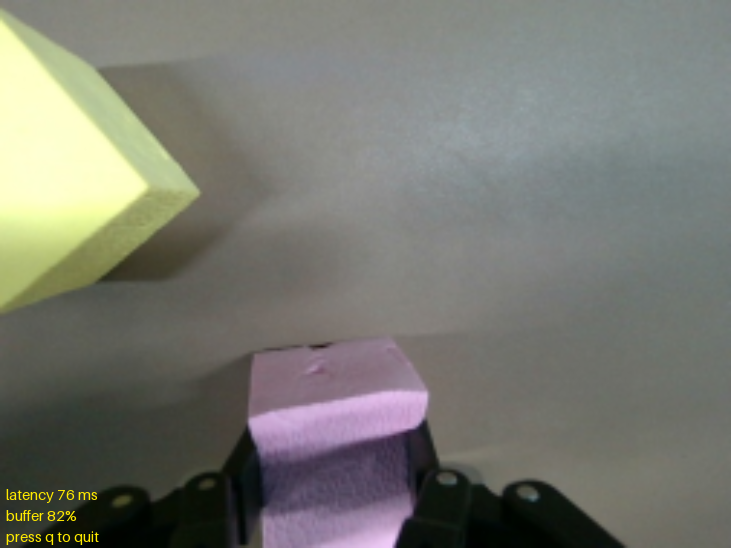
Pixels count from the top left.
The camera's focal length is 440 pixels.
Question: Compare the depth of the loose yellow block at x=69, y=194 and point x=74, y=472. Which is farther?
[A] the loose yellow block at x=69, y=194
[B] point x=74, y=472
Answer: [B] point x=74, y=472

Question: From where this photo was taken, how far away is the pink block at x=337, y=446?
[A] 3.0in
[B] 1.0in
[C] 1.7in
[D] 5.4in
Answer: [D] 5.4in

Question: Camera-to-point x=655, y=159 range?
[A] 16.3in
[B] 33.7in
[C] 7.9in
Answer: [C] 7.9in

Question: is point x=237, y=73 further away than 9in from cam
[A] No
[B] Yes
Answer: [A] No

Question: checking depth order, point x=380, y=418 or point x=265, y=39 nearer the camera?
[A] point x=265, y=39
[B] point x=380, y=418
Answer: [B] point x=380, y=418

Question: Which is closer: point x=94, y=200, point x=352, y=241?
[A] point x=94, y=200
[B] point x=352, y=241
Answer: [A] point x=94, y=200

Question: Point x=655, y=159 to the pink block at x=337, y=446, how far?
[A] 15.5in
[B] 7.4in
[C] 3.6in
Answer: [B] 7.4in

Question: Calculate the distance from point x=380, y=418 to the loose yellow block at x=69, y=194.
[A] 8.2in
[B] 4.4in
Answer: [B] 4.4in

